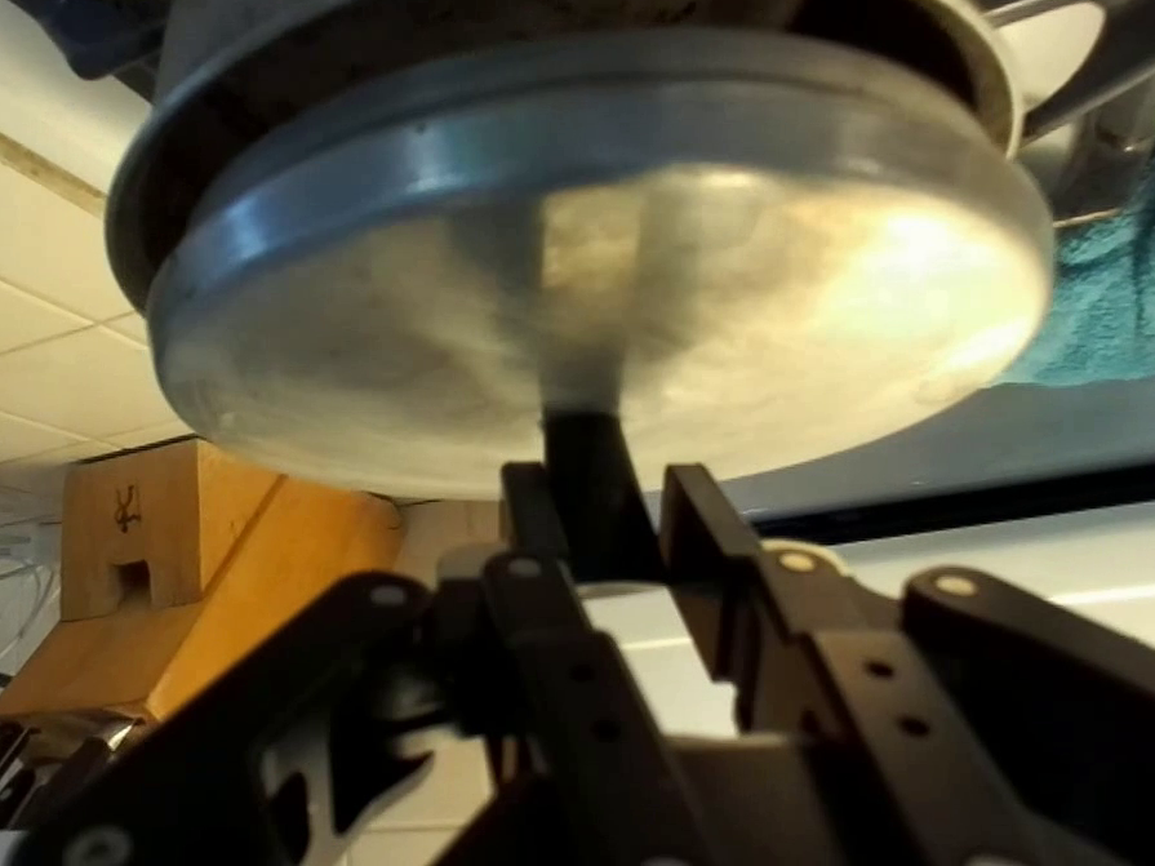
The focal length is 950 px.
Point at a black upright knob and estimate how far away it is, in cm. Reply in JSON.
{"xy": [600, 505], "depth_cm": 15.3}
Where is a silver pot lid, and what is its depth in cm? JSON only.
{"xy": [600, 287], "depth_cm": 12.6}
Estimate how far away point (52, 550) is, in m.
0.682
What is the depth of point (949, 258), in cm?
12.7
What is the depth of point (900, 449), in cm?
45.5
